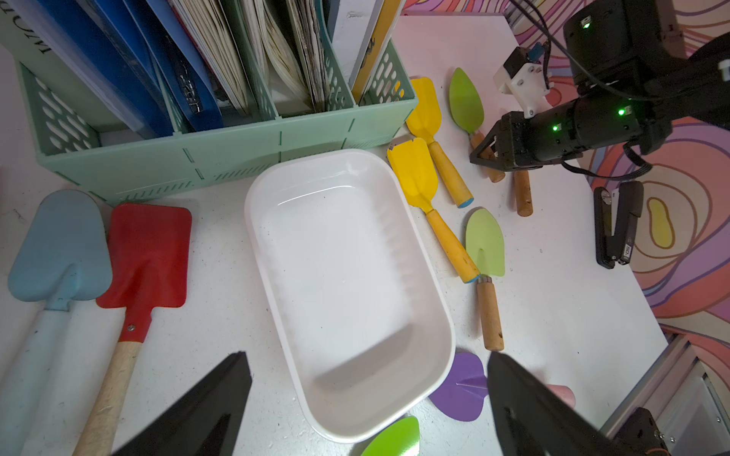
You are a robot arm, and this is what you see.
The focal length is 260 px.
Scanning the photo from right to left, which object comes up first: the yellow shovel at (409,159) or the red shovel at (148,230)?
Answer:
The yellow shovel
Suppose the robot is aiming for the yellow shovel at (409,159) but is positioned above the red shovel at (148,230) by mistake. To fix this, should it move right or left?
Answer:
Right
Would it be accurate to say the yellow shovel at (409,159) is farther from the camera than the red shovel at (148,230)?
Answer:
Yes
